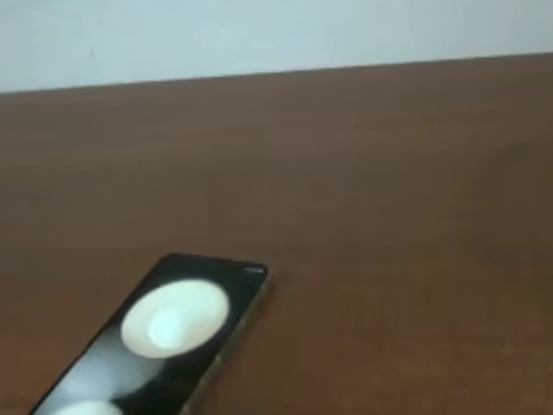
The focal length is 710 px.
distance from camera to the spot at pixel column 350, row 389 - 12.7 inches.
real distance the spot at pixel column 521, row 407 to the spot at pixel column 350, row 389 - 2.9 inches.
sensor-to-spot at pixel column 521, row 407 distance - 11.7 inches.
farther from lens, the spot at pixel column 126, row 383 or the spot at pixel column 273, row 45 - The spot at pixel column 273, row 45.
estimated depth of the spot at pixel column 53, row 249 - 18.2 inches.
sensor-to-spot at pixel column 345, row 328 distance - 14.0 inches.
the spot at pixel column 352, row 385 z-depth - 12.8 inches.
